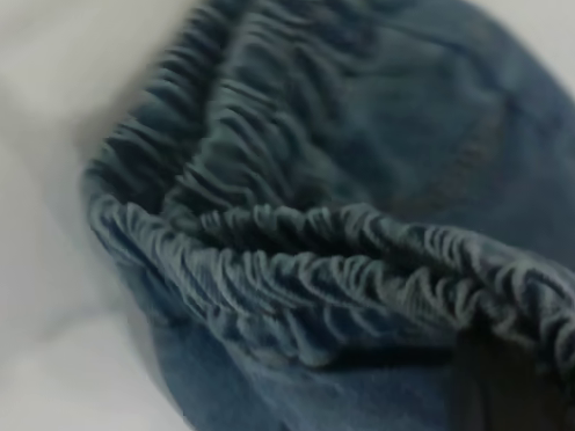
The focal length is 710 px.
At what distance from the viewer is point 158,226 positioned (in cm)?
16.3

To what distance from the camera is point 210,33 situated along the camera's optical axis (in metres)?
0.180

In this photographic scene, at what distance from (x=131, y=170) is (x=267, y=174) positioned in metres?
0.033

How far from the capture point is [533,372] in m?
0.111

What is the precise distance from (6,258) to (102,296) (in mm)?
27

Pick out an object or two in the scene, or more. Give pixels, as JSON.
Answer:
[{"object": "ruffled waistband", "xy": [269, 270]}]

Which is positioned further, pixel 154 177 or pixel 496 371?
pixel 154 177

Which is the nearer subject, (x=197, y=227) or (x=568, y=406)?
(x=568, y=406)

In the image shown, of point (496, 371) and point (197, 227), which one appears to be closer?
point (496, 371)

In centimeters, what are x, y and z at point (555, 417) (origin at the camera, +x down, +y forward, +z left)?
(2.8, 10.0, -3.7)

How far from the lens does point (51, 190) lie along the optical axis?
178mm

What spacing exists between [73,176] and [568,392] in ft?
0.415

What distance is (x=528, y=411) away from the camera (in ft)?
0.322

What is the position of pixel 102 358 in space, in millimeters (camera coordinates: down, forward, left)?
(39, 193, 51)

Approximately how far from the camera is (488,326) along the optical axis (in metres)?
0.121

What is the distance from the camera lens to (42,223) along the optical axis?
179 millimetres

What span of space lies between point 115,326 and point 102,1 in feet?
0.280

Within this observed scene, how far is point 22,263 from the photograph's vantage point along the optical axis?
17.8 centimetres
